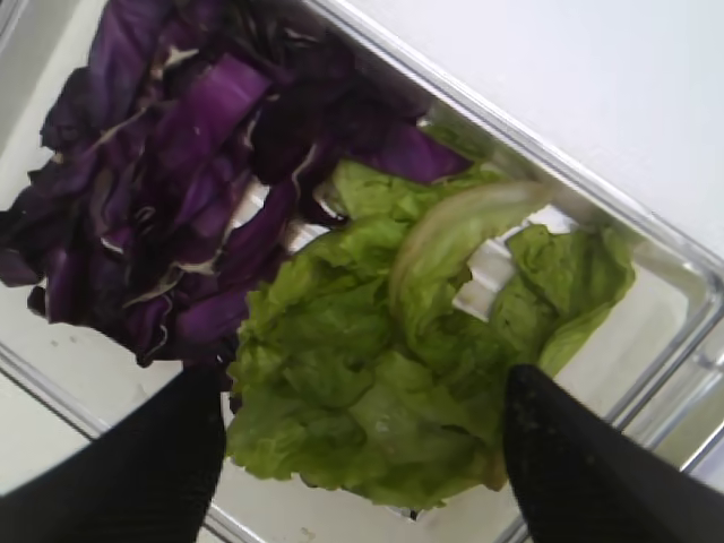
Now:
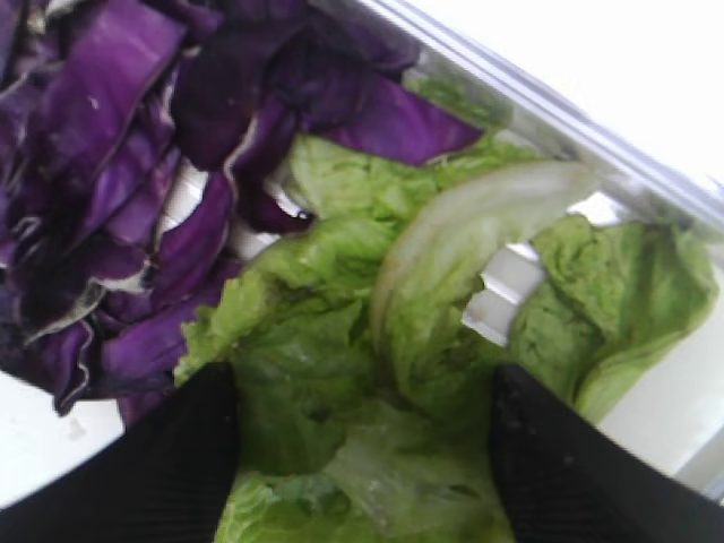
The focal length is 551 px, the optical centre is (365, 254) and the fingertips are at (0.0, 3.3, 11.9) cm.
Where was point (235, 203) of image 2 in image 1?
[297, 201]
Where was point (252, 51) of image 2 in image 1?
[318, 98]
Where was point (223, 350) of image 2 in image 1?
[274, 315]
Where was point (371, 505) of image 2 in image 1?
[382, 435]
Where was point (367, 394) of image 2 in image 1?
[385, 347]
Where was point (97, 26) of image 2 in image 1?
[209, 76]
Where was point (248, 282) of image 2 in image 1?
[299, 262]
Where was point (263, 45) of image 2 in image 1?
[326, 94]
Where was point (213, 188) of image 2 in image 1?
[273, 197]
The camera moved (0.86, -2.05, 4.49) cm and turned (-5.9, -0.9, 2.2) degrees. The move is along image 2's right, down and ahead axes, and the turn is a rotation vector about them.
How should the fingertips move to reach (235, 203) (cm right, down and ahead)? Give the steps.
Same point in image 1: (297, 201)
Lens distortion: small
With the camera's turn undone = (297, 201) rotated by (5.9, 0.9, -2.2) degrees = (302, 146)
Disparity in x = 302 - 235 = 67 px
Pixels from centre = 302 - 365 = -63 px
Depth = (focal length × move right - pixels from centre × move ahead) / disparity = (551 × 0.86 - (-63) × 4.49) / 67 = (473.86 - (-282.87)) / 67 = 756.73 / 67 = 11.3 cm
Right of the camera = (x - centre x) × depth / focal length = (235 - 365) × 11.3 / 551 = -2.7 cm
Down from the camera = (y - centre y) × depth / focal length = (203 - 254) × 11.3 / 551 = -1.0 cm
From the fingertips = (right, down, depth) - fingertips = (-2.7, -1.0, 11.3) - (0.0, 3.3, 11.9) = (-2.7, -4.3, -0.6) cm
Is that point where the fingertips would close? no
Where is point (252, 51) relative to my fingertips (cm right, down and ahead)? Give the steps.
Same point in image 1: (318, 98)
Lens distortion: small
With the camera's turn undone = (318, 98) rotated by (5.9, 0.9, -2.2) degrees = (318, 37)
Disparity in x = 318 - 252 = 66 px
Pixels from centre = 318 - 365 = -47 px
Depth = (focal length × move right - pixels from centre × move ahead) / disparity = (551 × 0.86 - (-47) × 4.49) / 66 = (473.86 - (-211.03)) / 66 = 684.89 / 66 = 10.4 cm
Right of the camera = (x - centre x) × depth / focal length = (252 - 365) × 10.4 / 551 = -2.1 cm
Down from the camera = (y - centre y) × depth / focal length = (51 - 254) × 10.4 / 551 = -3.8 cm
From the fingertips = (right, down, depth) - fingertips = (-2.1, -3.8, 10.4) - (0.0, 3.3, 11.9) = (-2.1, -7.1, -1.5) cm
Is that point where the fingertips would close? no
